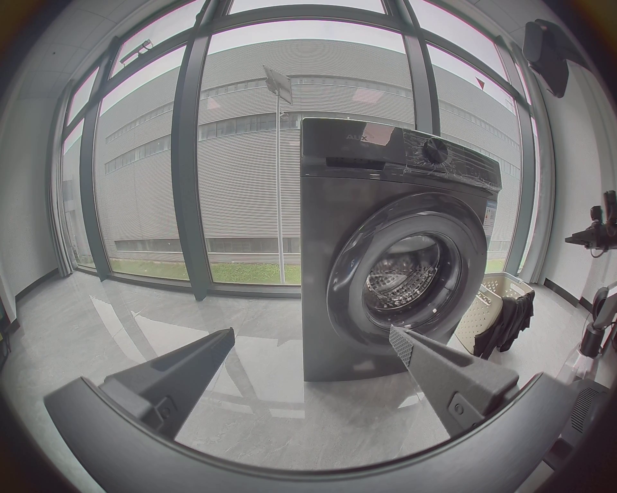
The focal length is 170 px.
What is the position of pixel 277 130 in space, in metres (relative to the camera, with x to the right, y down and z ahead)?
(-0.174, -0.663, 0.829)

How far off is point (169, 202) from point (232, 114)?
73.8 centimetres

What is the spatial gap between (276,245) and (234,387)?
2.618 ft

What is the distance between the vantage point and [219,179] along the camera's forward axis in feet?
3.033

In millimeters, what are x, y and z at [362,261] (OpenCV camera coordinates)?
(114, 32, 341)

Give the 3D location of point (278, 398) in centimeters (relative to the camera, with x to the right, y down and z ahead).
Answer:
(-10.7, 56.1, 47.7)

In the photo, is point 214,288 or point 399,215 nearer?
point 399,215

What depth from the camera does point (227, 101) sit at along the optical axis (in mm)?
762

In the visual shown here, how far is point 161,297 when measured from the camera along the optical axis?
1.002m

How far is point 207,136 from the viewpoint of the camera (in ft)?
2.736

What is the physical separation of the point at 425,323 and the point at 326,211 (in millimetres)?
482

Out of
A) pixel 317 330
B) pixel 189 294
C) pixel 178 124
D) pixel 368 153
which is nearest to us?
pixel 368 153

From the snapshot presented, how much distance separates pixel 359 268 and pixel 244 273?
973 mm

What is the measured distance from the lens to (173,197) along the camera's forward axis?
2.638 feet

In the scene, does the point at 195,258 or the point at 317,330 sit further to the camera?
the point at 195,258

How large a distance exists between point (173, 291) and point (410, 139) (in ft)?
5.362

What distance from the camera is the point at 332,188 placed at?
12.54 inches

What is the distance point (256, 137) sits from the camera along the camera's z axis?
84.9 centimetres

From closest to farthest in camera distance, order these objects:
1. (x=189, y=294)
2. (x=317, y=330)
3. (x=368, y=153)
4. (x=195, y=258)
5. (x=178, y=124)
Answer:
1. (x=368, y=153)
2. (x=317, y=330)
3. (x=178, y=124)
4. (x=195, y=258)
5. (x=189, y=294)

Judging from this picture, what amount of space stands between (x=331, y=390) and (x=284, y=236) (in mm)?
842

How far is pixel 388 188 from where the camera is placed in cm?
31.5

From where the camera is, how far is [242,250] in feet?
3.518
